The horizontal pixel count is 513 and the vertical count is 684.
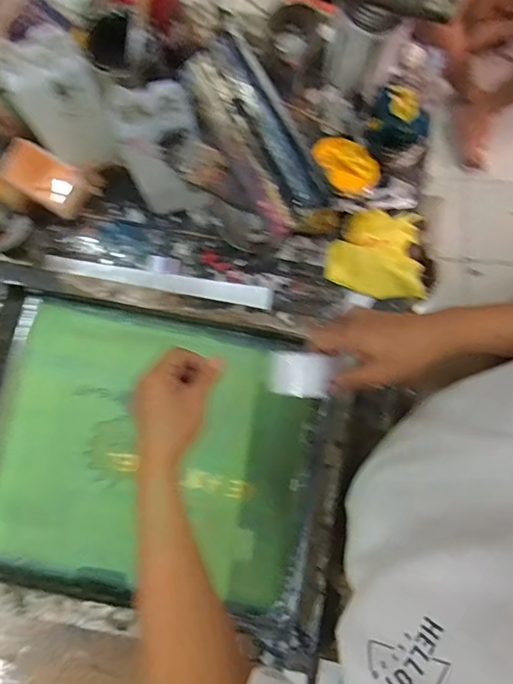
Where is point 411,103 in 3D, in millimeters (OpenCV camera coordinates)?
(226, -348, 668)

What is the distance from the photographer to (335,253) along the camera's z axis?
71.6 cm

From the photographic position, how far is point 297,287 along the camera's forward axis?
0.718 meters

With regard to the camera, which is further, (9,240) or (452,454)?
(9,240)

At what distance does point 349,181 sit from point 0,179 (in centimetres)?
51.2

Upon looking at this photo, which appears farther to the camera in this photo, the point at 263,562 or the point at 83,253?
the point at 83,253

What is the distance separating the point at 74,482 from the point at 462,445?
1.774 feet

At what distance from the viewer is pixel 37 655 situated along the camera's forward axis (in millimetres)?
629

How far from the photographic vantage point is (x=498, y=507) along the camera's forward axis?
268mm

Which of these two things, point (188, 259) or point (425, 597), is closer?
point (425, 597)

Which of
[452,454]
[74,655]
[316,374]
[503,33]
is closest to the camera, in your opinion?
[452,454]

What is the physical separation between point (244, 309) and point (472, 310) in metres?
0.320

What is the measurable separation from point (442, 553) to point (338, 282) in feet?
1.630

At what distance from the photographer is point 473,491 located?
0.964 feet

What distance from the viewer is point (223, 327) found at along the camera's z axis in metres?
0.684

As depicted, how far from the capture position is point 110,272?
28.07 inches

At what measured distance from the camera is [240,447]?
2.204 feet

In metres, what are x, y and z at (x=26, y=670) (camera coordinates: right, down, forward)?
(-0.313, 0.448, 0.625)

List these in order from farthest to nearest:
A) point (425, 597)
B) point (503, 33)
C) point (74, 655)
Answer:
point (503, 33), point (74, 655), point (425, 597)

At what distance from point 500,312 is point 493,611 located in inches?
11.09

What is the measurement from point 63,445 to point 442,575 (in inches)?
21.95

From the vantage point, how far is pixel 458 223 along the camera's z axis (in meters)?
1.592

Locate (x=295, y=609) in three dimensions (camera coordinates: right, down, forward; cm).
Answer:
(5.4, 36.7, 63.1)
